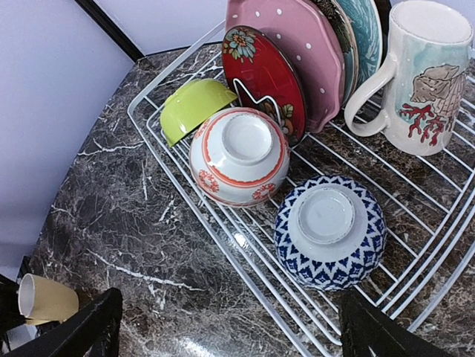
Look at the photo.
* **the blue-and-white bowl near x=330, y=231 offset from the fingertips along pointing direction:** 0.09 metres.
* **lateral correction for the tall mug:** Right 0.15 metres.
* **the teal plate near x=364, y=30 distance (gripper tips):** 0.27 metres.
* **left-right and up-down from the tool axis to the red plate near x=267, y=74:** Right 0.04 metres / up 0.08 metres.
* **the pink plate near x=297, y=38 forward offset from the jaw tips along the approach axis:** 0.21 metres.
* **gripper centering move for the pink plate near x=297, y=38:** Right 0.07 metres / up 0.12 metres.
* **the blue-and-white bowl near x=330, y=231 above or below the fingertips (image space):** Above.
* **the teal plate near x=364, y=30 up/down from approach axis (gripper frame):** Up 0.13 metres.
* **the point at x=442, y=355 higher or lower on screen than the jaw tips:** Lower.
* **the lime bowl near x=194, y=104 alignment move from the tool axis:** Left 0.04 metres / up 0.04 metres.
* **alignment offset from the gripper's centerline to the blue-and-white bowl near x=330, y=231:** Right 0.08 metres / down 0.03 metres.
